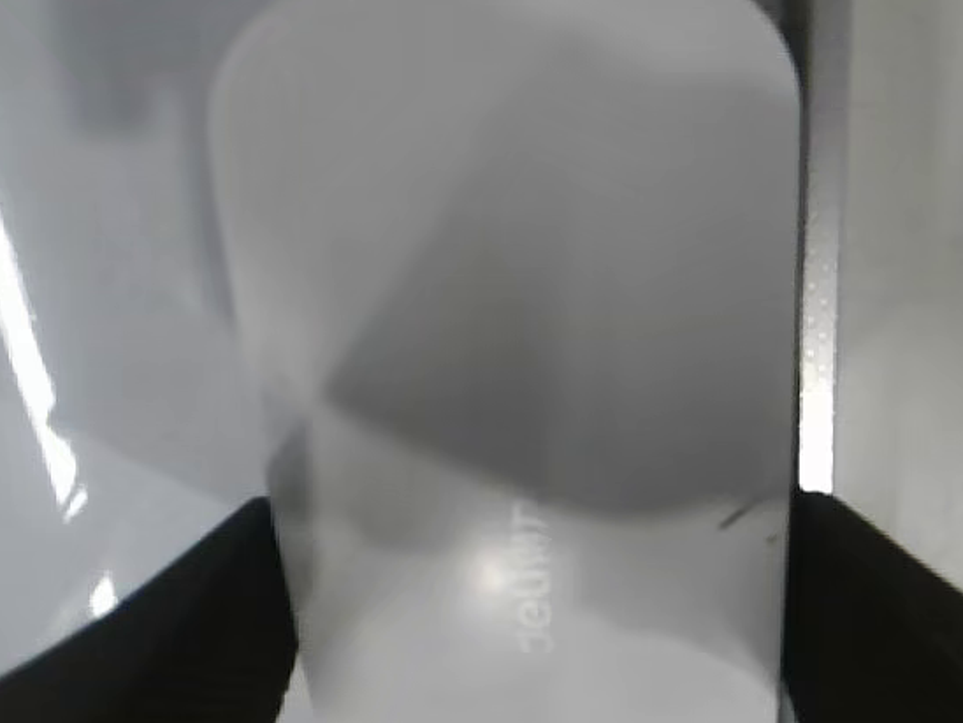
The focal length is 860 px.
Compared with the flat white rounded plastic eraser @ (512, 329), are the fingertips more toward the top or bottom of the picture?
bottom

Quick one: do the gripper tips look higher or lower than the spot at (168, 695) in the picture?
higher

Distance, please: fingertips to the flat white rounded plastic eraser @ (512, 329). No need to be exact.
4cm

